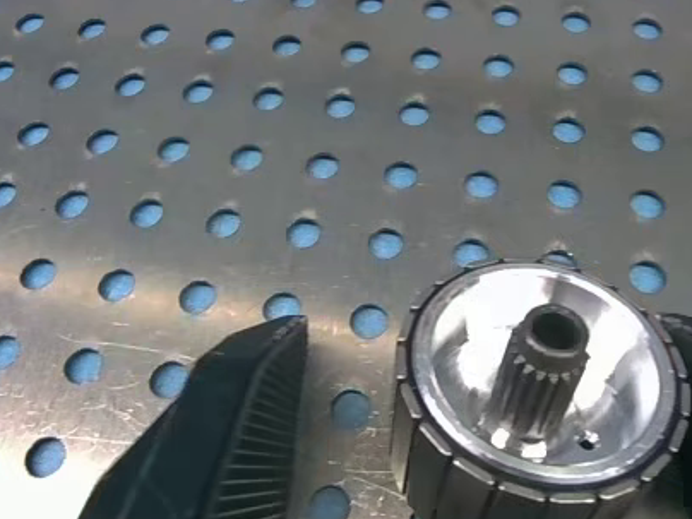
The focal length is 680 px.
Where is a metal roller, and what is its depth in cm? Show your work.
Pixel: (538, 410)
Endpoints: (395, 406), (686, 423)
Size in the image = sqrt((686 - 395)**2 + (423 - 406)**2) = 291 px
Real size ~ 3.6 cm
Depth = focal length * real size / size in the image = 680 * 3.6 / 291 = 8.4 cm
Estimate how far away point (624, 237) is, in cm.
12.6
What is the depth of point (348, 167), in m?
0.135
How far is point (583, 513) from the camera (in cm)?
8.0
